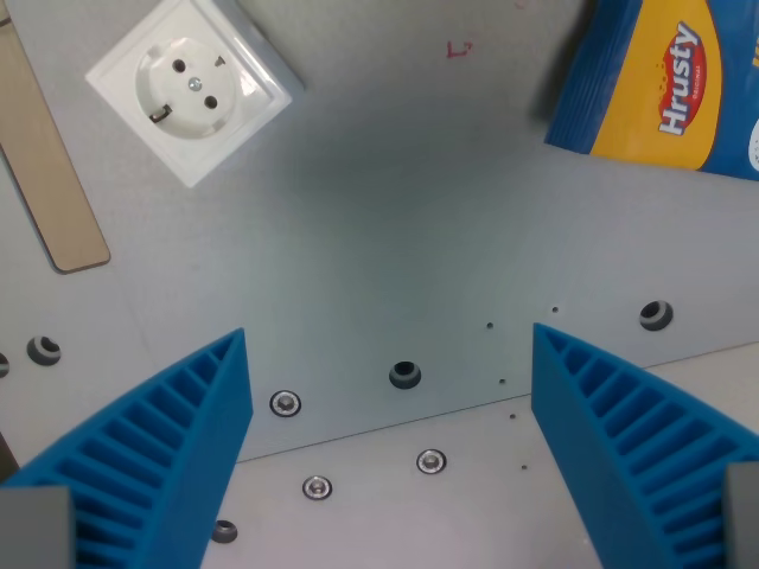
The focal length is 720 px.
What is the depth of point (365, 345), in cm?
40.6
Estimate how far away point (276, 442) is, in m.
0.431
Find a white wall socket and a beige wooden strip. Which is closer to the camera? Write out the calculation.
White wall socket: pixel (193, 80), depth ≈ 30.4 cm
Beige wooden strip: pixel (30, 139), depth ≈ 35.2 cm
Comparison: 30.4 < 35.2
Closer to the camera: white wall socket
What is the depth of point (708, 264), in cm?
39.2
